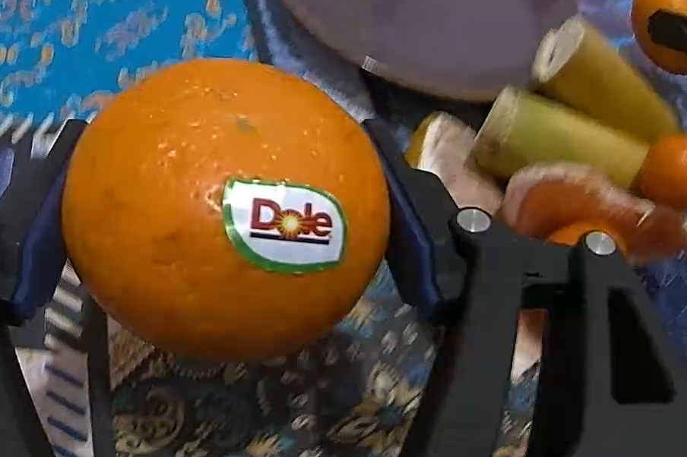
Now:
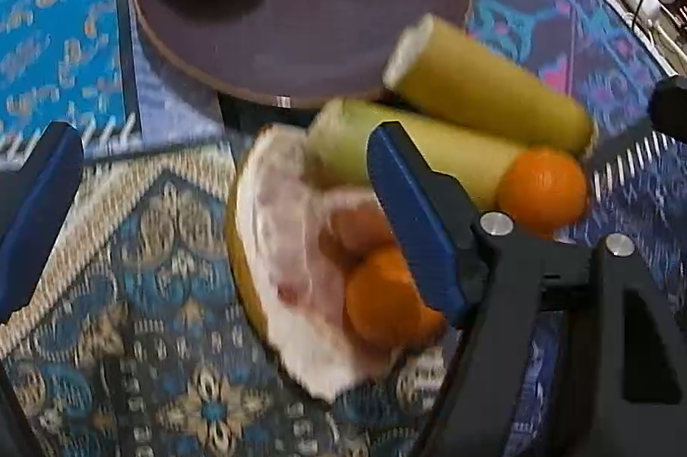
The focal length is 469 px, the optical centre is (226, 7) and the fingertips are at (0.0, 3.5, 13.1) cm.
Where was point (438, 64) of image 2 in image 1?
[590, 62]
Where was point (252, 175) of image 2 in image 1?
[432, 158]
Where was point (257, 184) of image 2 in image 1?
[437, 167]
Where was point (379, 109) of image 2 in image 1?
[540, 100]
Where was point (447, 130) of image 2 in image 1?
[594, 124]
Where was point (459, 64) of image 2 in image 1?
[606, 64]
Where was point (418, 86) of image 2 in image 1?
[570, 82]
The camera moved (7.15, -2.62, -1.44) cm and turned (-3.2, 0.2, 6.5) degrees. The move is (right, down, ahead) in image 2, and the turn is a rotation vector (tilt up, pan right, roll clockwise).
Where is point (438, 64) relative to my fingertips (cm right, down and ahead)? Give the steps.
In image 1: (590, 62)
Lens distortion: too large to triangulate
Depth by eye ≈ 16.7 cm
Right of the camera ≈ 8.2 cm
Down from the camera ≈ 2.2 cm
From the fingertips = (right, down, depth) - fingertips = (8.2, 2.2, 16.7) - (0.0, 3.5, 13.1) = (8.2, -1.3, 3.6) cm
Between the fingers? no
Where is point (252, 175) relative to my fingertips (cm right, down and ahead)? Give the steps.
In image 1: (432, 158)
Lens distortion: too large to triangulate
Depth by eye ≈ 17.4 cm
Right of the camera ≈ 1.0 cm
Down from the camera ≈ 6.5 cm
From the fingertips = (right, down, depth) - fingertips = (1.0, 6.5, 17.4) - (0.0, 3.5, 13.1) = (1.0, 3.0, 4.3) cm
Between the fingers? no
